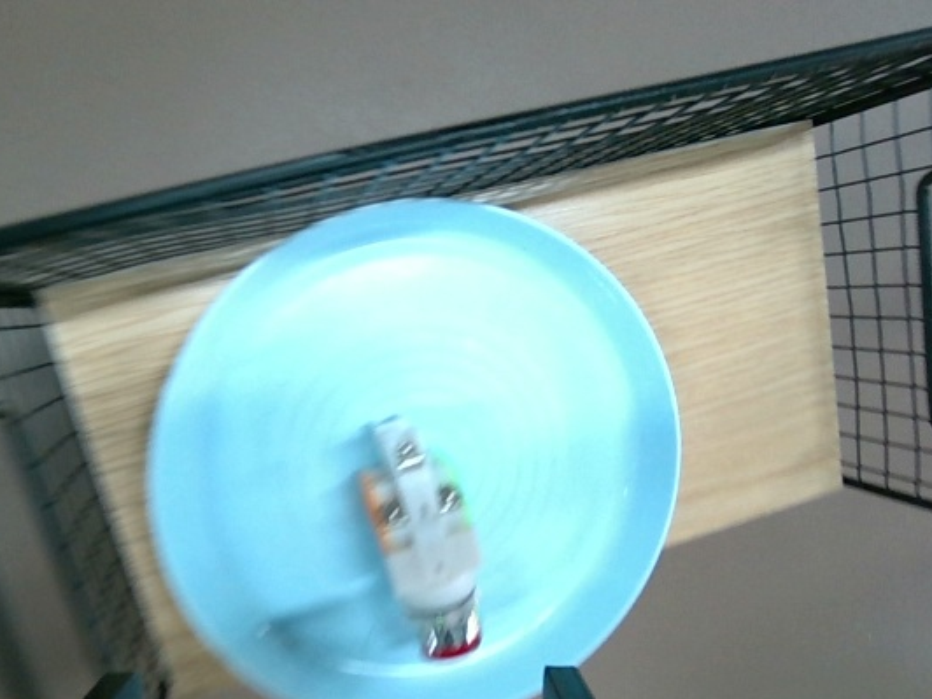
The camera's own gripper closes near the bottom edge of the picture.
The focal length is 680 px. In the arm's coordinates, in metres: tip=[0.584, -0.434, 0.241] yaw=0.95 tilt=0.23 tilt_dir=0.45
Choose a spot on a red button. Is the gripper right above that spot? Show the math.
Red button: at (456, 649)
Spot straight below the gripper: (314, 557)
Gap right in the picture ~ 0.044 m
Gap up in the picture ~ -0.025 m
Picture right, in the arm's axes = (cos(yaw), sin(yaw)) = (cos(0.95), sin(0.95)) = (0.582, 0.813)
Picture up, in the arm's axes = (-sin(yaw), cos(yaw)) = (-0.813, 0.582)
Move = gap right * picture right + gap up * picture up = 0.044 * (0.582, 0.813) + (-0.025) * (-0.813, 0.582) = (0.046, 0.021) m
New position = tip + move = (0.584, -0.434) + (0.046, 0.021) = (0.630, -0.413) m
Length of the move = sqrt(0.046**2 + 0.021**2) = 0.051 m
Lined up (within 0.02 m)? 0.051 >= 0.02, so no
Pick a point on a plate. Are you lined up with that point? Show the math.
Plate: at (524, 368)
Spot straight below the gripper: (314, 557)
Gap right in the picture ~ 0.078 m
Gap up in the picture ~ 0.066 m
Picture right, in the arm's axes = (cos(yaw), sin(yaw)) = (cos(0.95), sin(0.95)) = (0.582, 0.813)
Picture up, in the arm's axes = (-sin(yaw), cos(yaw)) = (-0.813, 0.582)
Move = gap right * picture right + gap up * picture up = 0.078 * (0.582, 0.813) + 0.066 * (-0.813, 0.582) = (-0.008, 0.102) m
New position = tip + move = (0.584, -0.434) + (-0.008, 0.102) = (0.576, -0.332) m
Length of the move = sqrt((-0.008)**2 + 0.102**2) = 0.102 m
Lined up (within 0.02 m)? 0.102 >= 0.02, so no
